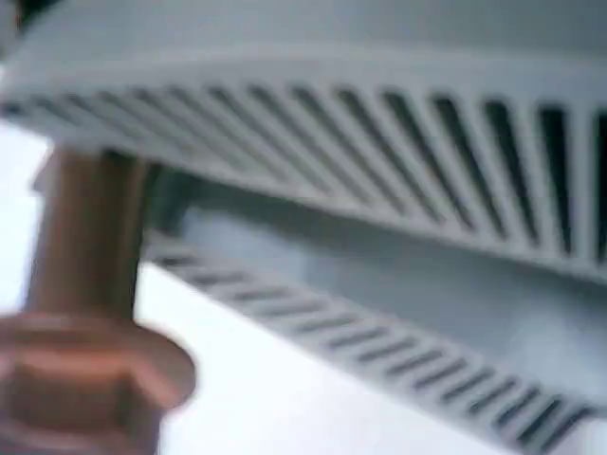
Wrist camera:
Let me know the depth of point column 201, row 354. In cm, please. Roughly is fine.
Maybe 23 centimetres.
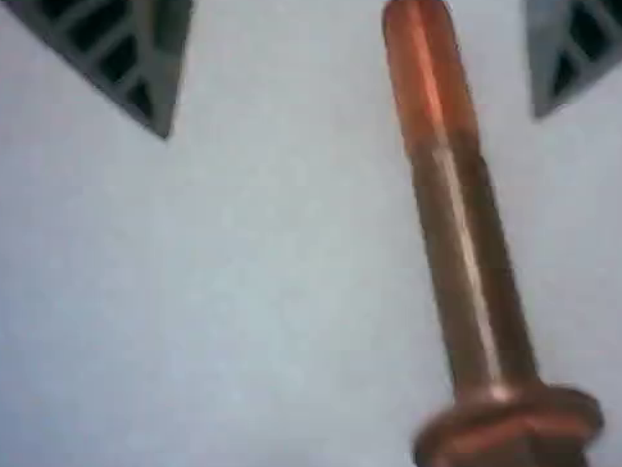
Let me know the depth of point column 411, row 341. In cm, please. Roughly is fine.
Maybe 20 centimetres.
